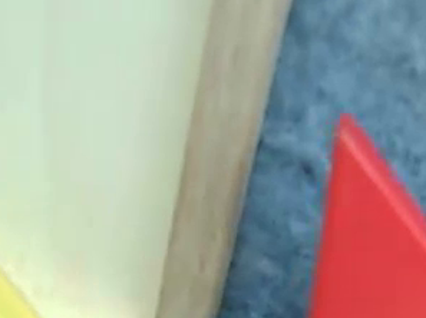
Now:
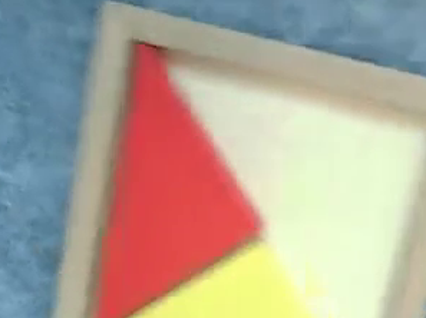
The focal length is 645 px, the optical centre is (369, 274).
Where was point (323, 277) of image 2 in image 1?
[26, 222]
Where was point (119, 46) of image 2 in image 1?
out of view
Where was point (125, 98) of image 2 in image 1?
out of view
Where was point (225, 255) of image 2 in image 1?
out of view
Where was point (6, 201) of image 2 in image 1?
out of view
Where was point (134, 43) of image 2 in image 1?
out of view
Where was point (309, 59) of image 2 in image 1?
out of view
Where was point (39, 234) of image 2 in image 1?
out of view
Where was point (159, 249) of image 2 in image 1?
out of view
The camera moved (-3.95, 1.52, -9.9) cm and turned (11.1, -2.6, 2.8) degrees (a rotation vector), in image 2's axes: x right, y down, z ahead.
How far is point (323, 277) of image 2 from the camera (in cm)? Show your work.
Match in image 1: (26, 222)
Lens distortion: small
Without the rotation = (26, 222) rotated by (-11.1, 2.6, -2.8) degrees = (62, 363)
Shift in x = 62 − 323 = -261 px
Pixels from centre = 62 − 369 = -307 px
Depth = (focal length × move right − pixels from centre × move ahead) / shift = (645 × (-3.95) − (-307) × (-9.9)) / (-261) = (-2547.75 − 3039.3) / (-261) = -5587.05 / (-261) = 21.4 cm
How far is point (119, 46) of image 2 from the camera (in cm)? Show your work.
Match in image 1: out of view, so can't triangulate
Depth ≈ 19.8 cm
